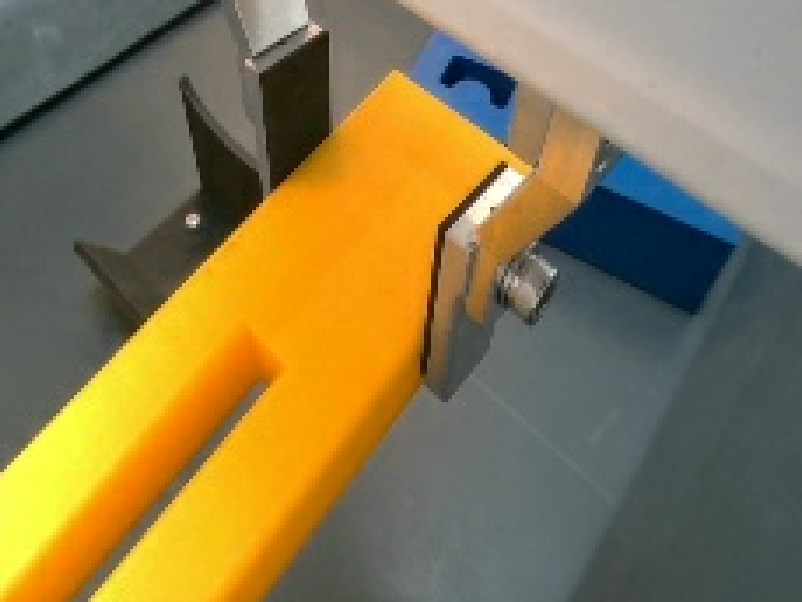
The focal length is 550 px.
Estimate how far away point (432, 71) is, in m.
0.399
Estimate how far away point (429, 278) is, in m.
0.136
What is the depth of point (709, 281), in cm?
34.4
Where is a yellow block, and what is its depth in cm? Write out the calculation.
Position in the image: (320, 299)
Endpoints: (112, 361), (317, 519)
Size in pixels = √((317 - 112)² + (519 - 361)²) = 259 px
Physical size ≈ 5.8 cm
Distance from the camera = focal length × physical size / size in pixels = 550 × 5.8 / 259 = 12.3 cm
